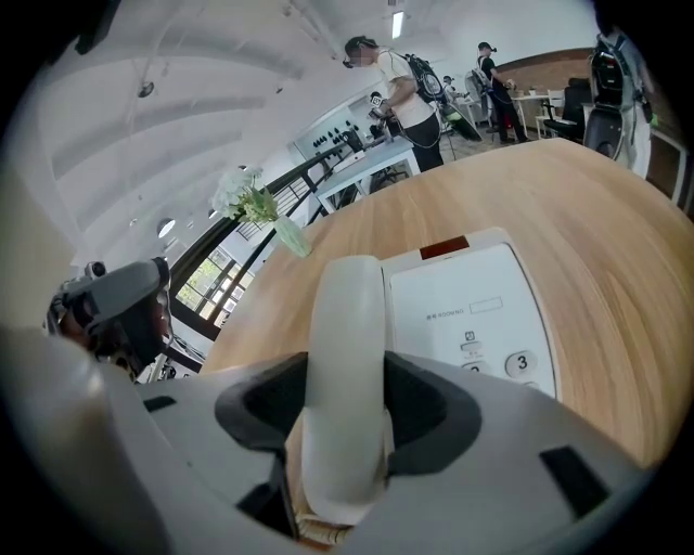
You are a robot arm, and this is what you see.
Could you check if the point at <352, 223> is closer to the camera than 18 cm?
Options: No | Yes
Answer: No
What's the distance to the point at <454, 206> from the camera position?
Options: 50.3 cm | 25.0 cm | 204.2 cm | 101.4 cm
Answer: 25.0 cm
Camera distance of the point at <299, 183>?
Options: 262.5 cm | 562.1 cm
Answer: 562.1 cm
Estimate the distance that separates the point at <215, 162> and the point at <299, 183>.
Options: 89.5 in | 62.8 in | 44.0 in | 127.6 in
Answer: 127.6 in
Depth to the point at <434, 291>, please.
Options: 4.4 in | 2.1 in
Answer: 4.4 in
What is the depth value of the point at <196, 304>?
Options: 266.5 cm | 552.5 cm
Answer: 552.5 cm
